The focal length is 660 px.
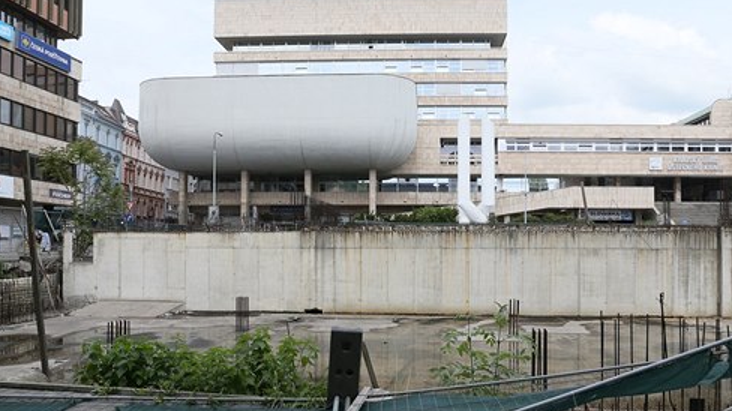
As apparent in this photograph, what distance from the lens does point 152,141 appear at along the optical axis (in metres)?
54.4

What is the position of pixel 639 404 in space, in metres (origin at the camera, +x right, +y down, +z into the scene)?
(5.33, 3.87, 12.41)

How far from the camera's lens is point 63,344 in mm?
20496

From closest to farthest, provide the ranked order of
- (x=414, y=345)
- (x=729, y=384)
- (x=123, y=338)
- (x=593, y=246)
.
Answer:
(x=123, y=338), (x=729, y=384), (x=414, y=345), (x=593, y=246)

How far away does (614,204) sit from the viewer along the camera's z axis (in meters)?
50.0

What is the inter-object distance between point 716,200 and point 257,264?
148 feet

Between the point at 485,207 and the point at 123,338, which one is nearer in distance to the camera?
the point at 123,338

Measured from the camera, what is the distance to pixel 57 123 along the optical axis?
160 feet

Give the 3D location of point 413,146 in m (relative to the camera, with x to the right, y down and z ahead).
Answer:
(3.98, -4.95, 54.84)

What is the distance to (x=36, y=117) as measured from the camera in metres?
46.2

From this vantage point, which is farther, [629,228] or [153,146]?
[153,146]

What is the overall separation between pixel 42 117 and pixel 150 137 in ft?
29.5

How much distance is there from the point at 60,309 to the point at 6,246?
8308 mm

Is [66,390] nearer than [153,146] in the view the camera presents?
Yes

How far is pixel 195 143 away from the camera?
53881mm

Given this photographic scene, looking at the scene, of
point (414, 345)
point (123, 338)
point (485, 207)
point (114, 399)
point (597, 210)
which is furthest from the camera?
point (597, 210)

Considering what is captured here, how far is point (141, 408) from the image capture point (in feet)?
23.2

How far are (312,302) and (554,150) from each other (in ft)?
108

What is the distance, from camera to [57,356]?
18.3 metres

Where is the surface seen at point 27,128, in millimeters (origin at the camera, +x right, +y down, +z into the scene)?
(-22666, -5164, 45285)

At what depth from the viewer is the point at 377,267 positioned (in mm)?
29495

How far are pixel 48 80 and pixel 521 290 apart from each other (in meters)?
37.2

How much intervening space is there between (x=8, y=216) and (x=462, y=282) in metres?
32.2
